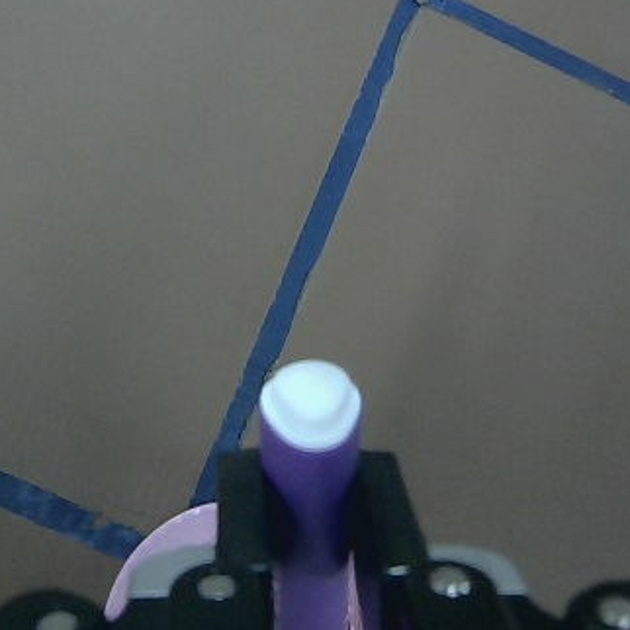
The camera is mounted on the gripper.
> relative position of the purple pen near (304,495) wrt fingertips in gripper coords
0.1 cm left, 0.7 cm up and 0.9 cm back, gripper frame.
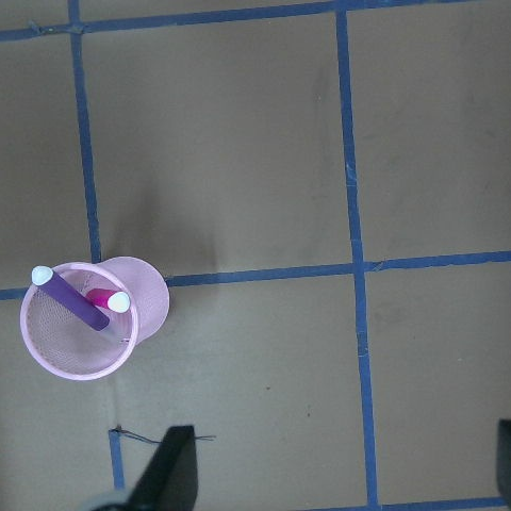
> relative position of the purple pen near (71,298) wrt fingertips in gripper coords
19.2 cm left, 0.1 cm up and 21.8 cm forward, gripper frame.
